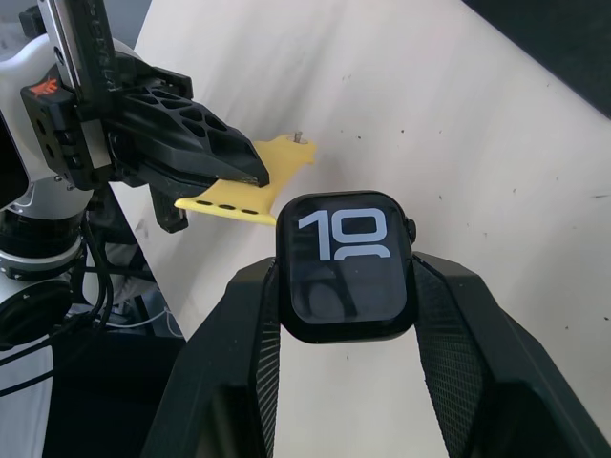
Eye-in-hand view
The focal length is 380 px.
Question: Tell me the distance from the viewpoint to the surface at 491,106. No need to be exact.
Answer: Roughly 16 centimetres from the viewpoint.

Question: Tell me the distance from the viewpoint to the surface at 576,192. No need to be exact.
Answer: Roughly 13 centimetres from the viewpoint.

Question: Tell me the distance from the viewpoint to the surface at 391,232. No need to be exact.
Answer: Roughly 10 centimetres from the viewpoint.

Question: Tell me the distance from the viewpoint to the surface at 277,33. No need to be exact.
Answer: Roughly 30 centimetres from the viewpoint.

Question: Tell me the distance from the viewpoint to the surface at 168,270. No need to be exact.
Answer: Roughly 34 centimetres from the viewpoint.

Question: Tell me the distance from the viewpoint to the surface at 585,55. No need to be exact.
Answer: Roughly 14 centimetres from the viewpoint.

